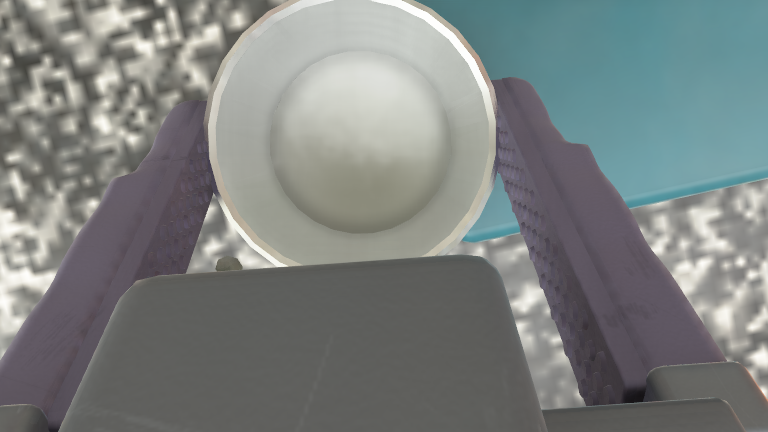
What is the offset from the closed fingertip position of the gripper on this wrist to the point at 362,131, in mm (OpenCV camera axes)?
(1, -2, 40)

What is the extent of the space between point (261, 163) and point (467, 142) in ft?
0.207

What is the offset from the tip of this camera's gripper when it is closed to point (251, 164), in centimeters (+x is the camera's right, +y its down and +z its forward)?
(-3.0, 1.1, 1.5)

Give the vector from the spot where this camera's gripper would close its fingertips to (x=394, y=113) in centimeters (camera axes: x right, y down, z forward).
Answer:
(1.1, -0.8, 3.9)

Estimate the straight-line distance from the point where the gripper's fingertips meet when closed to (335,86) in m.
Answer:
0.042

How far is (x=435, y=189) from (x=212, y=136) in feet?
0.271

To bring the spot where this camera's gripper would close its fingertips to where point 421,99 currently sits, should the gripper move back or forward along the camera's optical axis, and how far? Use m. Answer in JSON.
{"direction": "forward", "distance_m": 0.039}

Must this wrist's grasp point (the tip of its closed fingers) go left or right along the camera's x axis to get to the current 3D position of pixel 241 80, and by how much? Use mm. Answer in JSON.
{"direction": "left", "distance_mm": 28}

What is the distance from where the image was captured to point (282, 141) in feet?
0.678

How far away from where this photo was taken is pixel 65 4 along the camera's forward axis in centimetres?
24.2

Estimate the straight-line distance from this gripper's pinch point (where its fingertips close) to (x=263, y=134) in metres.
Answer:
0.043

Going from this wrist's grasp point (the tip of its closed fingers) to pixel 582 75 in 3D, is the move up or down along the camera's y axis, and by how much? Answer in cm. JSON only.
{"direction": "up", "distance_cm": 2.4}

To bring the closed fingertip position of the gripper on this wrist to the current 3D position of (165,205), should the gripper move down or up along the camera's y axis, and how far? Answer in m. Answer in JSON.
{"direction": "down", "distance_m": 0.024}

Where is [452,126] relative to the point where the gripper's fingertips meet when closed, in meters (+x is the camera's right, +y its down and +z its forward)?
(0.030, -0.003, 0.034)

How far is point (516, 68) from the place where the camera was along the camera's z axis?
224 mm

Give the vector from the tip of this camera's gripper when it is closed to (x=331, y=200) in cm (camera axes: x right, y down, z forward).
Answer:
(-0.9, 2.1, 4.2)

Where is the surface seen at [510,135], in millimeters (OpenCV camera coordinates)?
(28, -18, 139)

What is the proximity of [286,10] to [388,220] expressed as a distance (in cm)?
8.3

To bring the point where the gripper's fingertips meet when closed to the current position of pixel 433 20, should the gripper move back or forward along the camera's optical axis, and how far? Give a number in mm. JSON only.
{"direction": "back", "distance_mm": 19}

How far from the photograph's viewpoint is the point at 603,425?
0.204 ft
